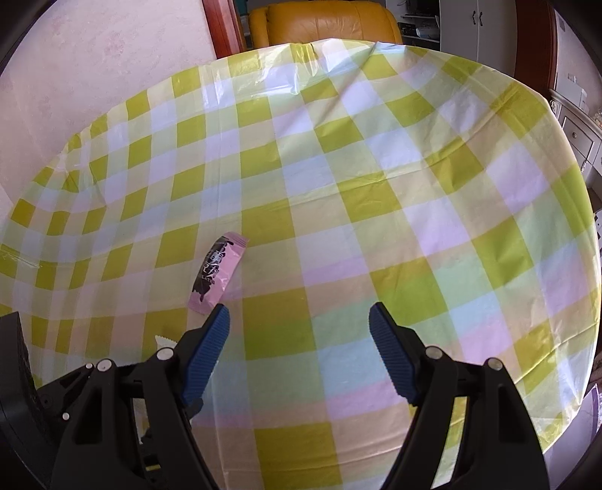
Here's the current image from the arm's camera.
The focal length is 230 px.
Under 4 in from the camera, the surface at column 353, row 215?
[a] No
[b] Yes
[a]
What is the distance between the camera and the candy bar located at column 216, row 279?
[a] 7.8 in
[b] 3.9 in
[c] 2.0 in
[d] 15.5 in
[a]
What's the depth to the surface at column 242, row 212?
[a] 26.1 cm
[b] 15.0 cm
[a]
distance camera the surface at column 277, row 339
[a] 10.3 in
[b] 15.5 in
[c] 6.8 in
[c]
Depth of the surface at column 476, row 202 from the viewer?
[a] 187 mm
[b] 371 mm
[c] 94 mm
[a]
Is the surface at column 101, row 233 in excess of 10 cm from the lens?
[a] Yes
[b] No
[a]
